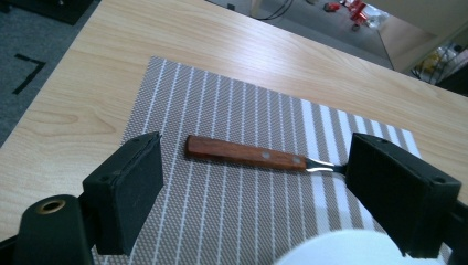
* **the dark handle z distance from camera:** 7 inches
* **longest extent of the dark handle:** 4 inches
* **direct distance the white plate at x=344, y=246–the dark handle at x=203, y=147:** 4 inches
